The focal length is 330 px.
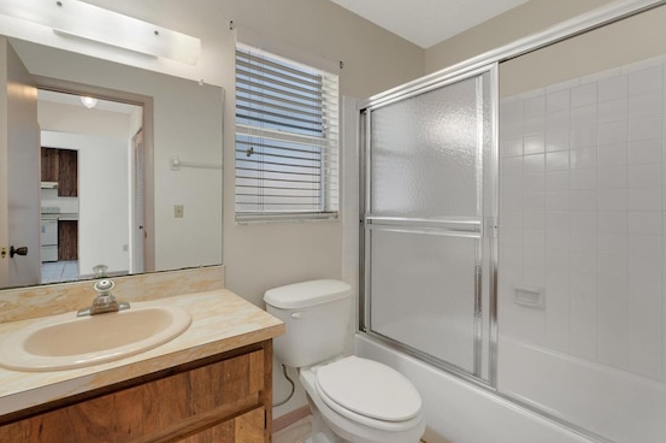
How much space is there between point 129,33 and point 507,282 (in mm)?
2448

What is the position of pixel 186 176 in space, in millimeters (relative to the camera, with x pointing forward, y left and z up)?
(1397, 647, 199)

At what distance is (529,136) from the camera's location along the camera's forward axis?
2103mm

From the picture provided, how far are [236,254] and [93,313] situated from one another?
24.4 inches

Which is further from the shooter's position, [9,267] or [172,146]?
[172,146]

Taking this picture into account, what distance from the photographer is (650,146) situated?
5.50 ft

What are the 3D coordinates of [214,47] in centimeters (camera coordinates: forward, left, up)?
(147, 55, 81)

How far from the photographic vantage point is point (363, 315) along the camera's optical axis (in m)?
2.14

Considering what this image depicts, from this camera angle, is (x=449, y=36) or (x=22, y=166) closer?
(x=22, y=166)

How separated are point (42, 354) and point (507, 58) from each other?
1.99 m

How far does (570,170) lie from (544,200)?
0.21 m

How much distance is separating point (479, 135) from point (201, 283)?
1.42 meters

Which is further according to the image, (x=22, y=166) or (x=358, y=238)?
(x=358, y=238)

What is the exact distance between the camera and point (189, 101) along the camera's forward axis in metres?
1.40

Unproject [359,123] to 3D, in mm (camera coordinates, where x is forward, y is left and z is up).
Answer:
(2080, -165, 631)

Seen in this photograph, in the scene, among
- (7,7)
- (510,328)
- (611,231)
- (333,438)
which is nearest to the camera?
(7,7)

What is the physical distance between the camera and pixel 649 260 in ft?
5.57

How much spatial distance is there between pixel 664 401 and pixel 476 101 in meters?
1.65

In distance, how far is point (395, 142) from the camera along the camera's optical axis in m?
1.91

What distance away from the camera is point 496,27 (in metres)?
2.11

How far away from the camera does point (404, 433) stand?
1171 mm

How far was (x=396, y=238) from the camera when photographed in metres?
1.93

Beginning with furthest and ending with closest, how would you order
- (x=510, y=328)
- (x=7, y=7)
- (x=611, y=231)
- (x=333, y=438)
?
(x=510, y=328) → (x=611, y=231) → (x=333, y=438) → (x=7, y=7)
